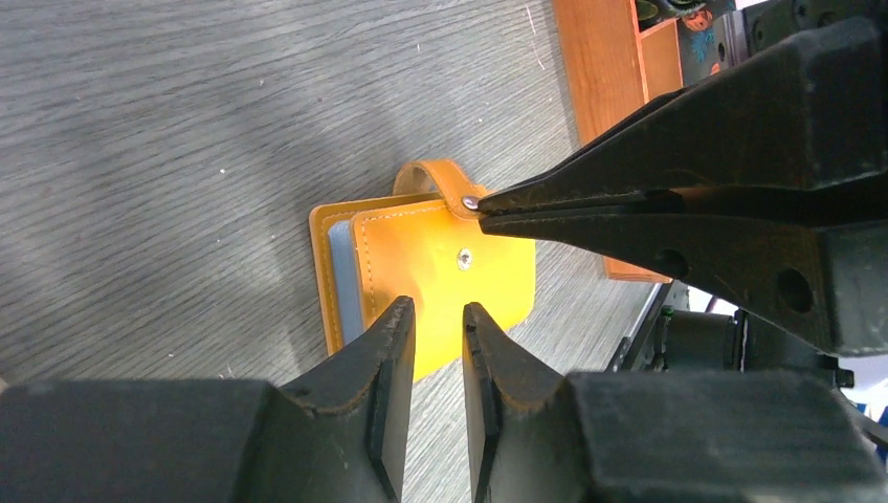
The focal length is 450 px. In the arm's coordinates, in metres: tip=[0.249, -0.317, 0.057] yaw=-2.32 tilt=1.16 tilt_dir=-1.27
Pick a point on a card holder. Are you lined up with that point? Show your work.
Card holder: pixel (399, 245)
Spot straight below the gripper: (436, 308)
Gap right in the picture ≈ -0.003 m
Gap up in the picture ≈ 0.021 m
Picture right, in the arm's axes = (cos(yaw), sin(yaw)) = (cos(-2.32), sin(-2.32)) = (-0.681, -0.732)
Picture up, in the arm's axes = (-sin(yaw), cos(yaw)) = (0.732, -0.681)
Move = gap right × picture right + gap up × picture up = -0.003 × (-0.681, -0.732) + 0.021 × (0.732, -0.681) = (0.017, -0.012) m
New position = tip + move = (0.249, -0.317) + (0.017, -0.012) = (0.266, -0.329) m
Length of the move = √(0.017² + (-0.012)²) = 0.021 m
Lined up (within 0.02 m)? 0.021 ≥ 0.02, so no
